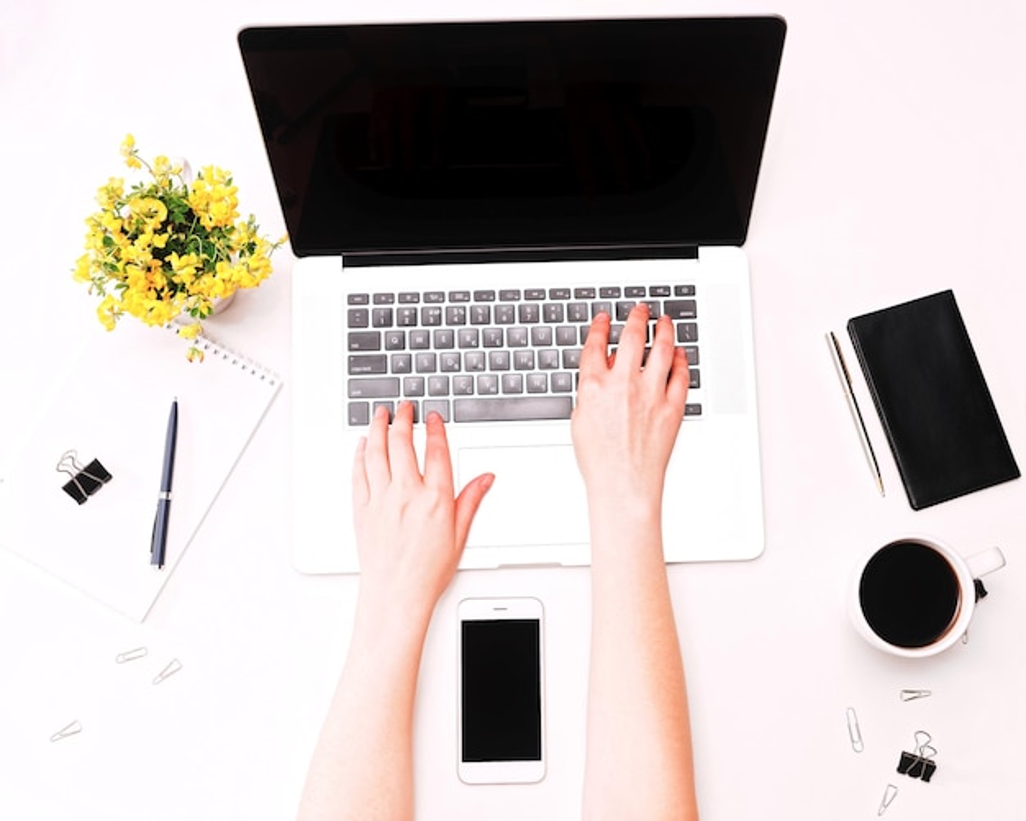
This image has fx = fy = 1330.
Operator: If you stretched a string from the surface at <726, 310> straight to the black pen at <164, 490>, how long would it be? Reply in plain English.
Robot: It's about 45.3 cm.
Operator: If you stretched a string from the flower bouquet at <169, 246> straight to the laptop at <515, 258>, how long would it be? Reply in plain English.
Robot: It's about 25.9 cm.
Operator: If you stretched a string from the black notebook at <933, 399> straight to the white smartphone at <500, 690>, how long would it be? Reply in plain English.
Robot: It's about 39.8 cm.
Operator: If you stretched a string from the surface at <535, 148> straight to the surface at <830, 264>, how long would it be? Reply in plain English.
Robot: It's about 26.3 cm.
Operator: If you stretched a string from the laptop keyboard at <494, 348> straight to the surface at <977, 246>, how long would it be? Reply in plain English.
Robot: It's about 39.2 cm.
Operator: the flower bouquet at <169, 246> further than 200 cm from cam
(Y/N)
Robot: N.
